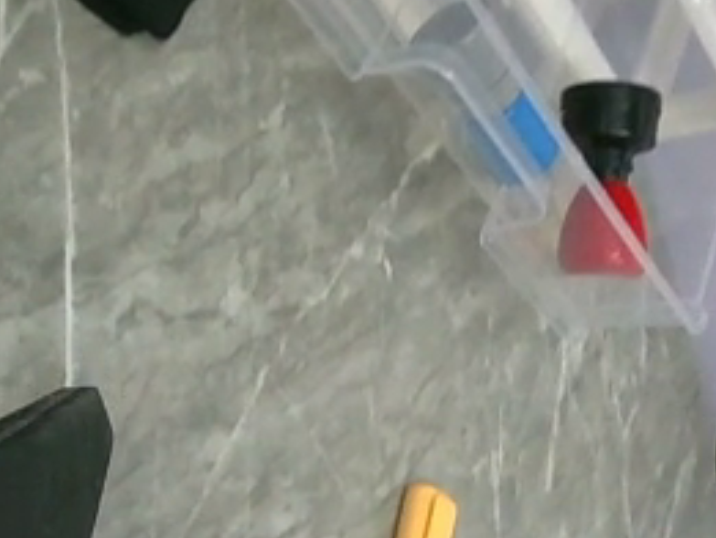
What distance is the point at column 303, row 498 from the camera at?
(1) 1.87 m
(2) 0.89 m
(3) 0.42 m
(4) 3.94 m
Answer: 3
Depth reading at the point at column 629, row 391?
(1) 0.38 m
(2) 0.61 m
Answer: 2
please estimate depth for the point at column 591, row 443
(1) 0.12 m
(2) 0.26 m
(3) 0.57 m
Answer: 3
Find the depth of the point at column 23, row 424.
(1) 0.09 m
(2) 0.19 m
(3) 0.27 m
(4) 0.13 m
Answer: 4
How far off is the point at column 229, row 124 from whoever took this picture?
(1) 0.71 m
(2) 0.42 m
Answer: 2
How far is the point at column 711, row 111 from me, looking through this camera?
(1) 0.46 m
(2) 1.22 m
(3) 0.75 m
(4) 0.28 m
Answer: 1
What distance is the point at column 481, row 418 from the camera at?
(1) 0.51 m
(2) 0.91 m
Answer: 1
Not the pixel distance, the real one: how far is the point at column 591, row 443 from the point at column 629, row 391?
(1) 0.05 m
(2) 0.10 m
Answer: 1
